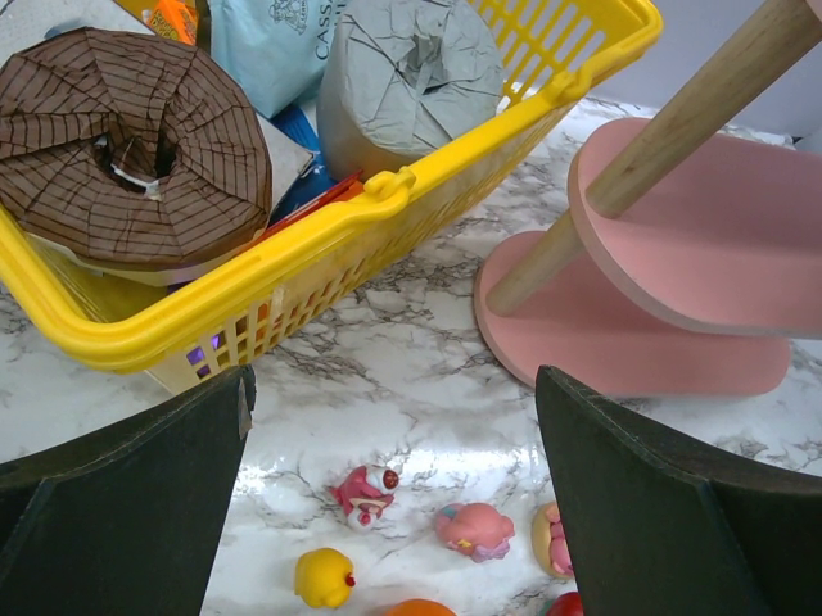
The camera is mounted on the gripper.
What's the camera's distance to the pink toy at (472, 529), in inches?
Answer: Around 14.6 in.
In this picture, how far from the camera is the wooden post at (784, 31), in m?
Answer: Around 0.217 m.
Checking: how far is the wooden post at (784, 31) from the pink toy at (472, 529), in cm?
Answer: Around 34.2 cm.
